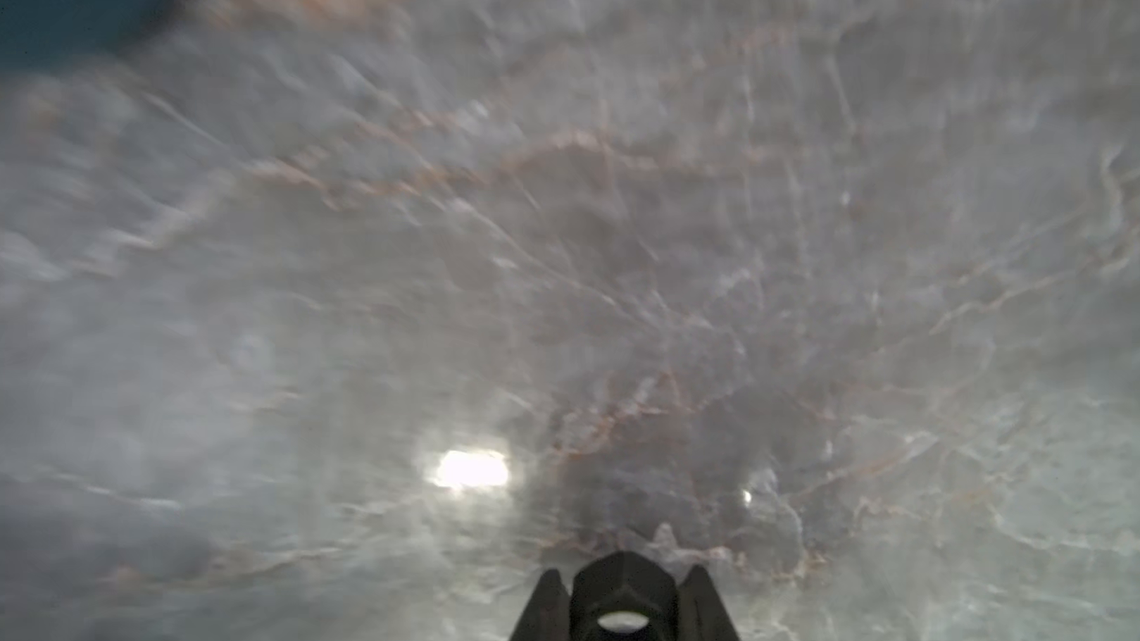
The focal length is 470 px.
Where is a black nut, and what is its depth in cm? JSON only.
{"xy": [624, 595], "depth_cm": 8.5}
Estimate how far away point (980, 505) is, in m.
0.103
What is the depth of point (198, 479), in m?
0.103
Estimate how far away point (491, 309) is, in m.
0.095
